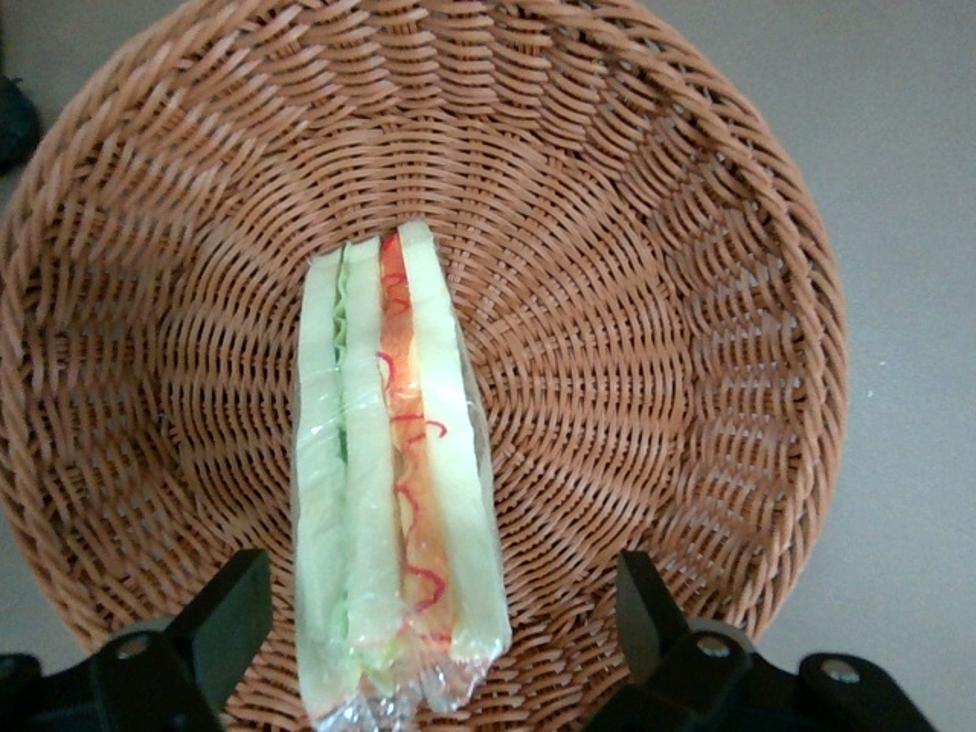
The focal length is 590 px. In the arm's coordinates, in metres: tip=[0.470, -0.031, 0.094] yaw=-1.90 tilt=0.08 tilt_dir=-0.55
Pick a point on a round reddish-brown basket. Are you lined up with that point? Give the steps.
Round reddish-brown basket: at (642, 273)
Where the gripper would land: (448, 563)
Error right in the picture ≈ 0.076 m
Error up in the picture ≈ 0.085 m
Picture right, in the arm's axes = (cos(yaw), sin(yaw)) = (cos(-1.90), sin(-1.90)) = (-0.323, -0.946)
Picture up, in the arm's axes = (-sin(yaw), cos(yaw)) = (0.946, -0.323)
Move = error right × picture right + error up × picture up = 0.076 × (-0.323, -0.946) + 0.085 × (0.946, -0.323) = (0.056, -0.099) m
Goal = tip + move = (0.470, -0.031) + (0.056, -0.099) = (0.526, -0.130) m
Distance to move = √(0.056² + (-0.099)²) = 0.114 m
Lined up (within 0.02 m)? 0.114 ≥ 0.02, so no
